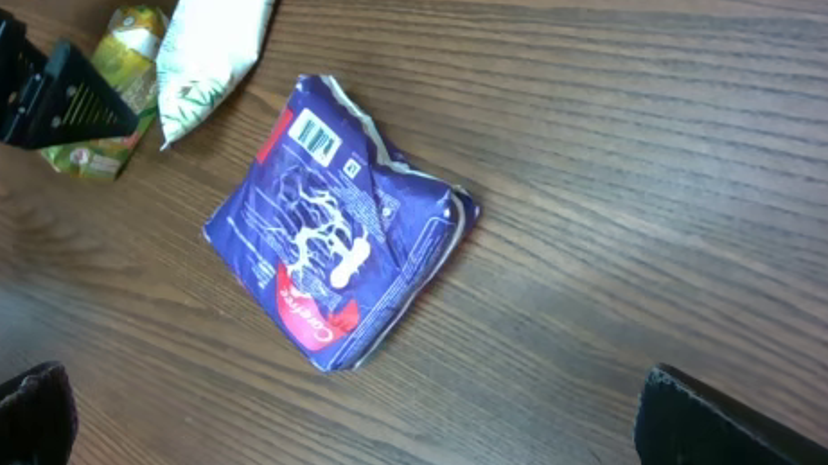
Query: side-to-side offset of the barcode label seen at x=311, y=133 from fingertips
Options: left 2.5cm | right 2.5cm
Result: left 2.5cm
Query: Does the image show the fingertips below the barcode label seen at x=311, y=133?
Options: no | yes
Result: yes
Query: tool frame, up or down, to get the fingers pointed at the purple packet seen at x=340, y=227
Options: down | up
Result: down
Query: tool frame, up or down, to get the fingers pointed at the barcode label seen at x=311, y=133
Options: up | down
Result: down
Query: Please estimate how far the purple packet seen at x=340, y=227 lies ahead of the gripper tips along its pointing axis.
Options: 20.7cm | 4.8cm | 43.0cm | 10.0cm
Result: 20.7cm
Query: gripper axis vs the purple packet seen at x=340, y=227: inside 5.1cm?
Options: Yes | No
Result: No
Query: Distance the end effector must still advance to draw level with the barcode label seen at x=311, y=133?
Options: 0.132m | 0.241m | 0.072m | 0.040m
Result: 0.241m
